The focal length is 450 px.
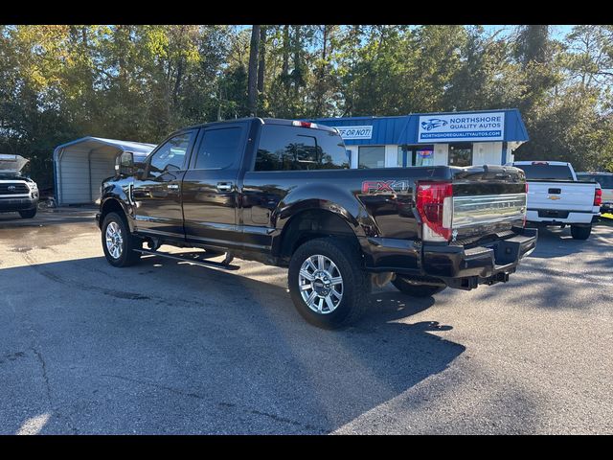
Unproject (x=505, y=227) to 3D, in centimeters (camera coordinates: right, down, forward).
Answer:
(208, -3, 470)

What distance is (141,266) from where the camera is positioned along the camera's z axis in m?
7.36

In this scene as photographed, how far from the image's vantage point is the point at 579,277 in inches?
277

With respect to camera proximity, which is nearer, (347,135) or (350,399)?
(350,399)

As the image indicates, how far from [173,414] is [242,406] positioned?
0.44 metres

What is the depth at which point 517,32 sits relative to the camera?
32.5 m

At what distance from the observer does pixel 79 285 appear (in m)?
6.17

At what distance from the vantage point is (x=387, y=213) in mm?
3943

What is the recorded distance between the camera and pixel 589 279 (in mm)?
6902

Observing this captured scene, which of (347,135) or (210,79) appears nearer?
(347,135)

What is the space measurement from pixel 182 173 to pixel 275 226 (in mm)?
1849

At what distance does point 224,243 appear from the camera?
18.1ft

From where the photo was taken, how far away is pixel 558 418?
286 cm

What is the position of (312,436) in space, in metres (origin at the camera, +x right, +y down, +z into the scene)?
(0.04, 1.23, 2.67)

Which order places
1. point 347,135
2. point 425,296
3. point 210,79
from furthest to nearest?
point 210,79 > point 347,135 > point 425,296

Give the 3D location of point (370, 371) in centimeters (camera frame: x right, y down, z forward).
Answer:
(51, 112, 356)

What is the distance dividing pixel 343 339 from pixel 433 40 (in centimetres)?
2729

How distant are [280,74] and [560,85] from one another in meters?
18.5

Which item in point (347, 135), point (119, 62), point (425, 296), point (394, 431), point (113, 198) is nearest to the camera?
point (394, 431)

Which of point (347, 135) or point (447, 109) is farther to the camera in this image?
point (447, 109)

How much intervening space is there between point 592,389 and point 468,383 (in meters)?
0.87

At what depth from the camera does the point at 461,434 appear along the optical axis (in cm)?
268

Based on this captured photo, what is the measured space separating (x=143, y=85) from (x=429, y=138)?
1558cm
